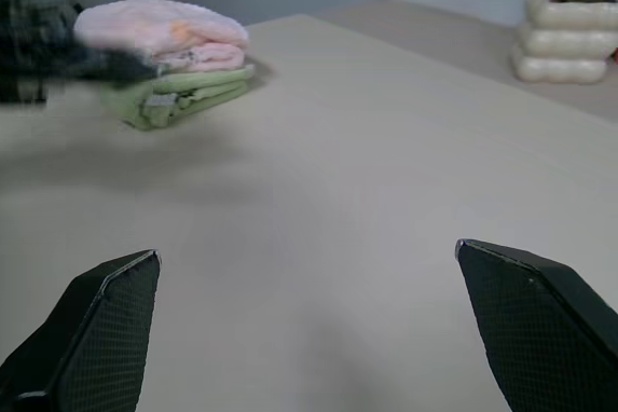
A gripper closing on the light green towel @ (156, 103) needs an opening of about 4 centimetres.
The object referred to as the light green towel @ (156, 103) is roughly 15 centimetres long.
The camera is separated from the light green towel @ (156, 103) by 42 centimetres.
